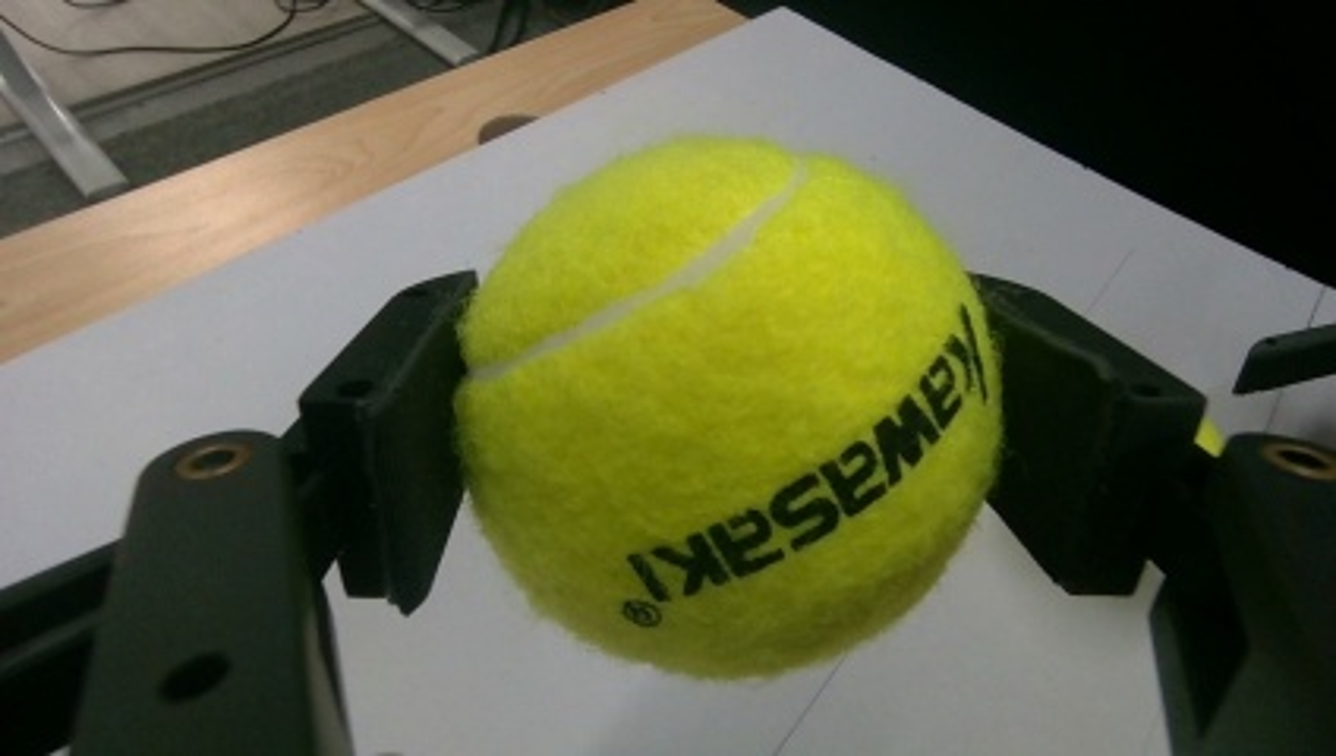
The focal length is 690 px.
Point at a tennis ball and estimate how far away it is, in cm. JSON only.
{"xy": [729, 401], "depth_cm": 7.3}
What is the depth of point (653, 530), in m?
0.077
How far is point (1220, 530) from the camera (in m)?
0.068
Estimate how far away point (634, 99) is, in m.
0.424
